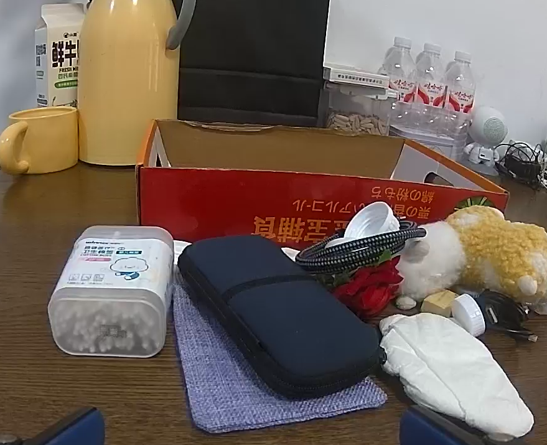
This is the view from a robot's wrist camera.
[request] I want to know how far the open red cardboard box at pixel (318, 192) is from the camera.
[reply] Approximately 36.0 cm.
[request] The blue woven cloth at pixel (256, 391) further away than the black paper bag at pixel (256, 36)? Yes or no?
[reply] No.
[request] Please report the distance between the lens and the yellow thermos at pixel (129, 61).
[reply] Approximately 54.7 cm.
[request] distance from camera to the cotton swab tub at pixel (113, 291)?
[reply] Approximately 22.8 cm.
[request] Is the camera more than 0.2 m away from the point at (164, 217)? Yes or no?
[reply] Yes.
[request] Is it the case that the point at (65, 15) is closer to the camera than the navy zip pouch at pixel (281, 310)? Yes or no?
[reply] No.
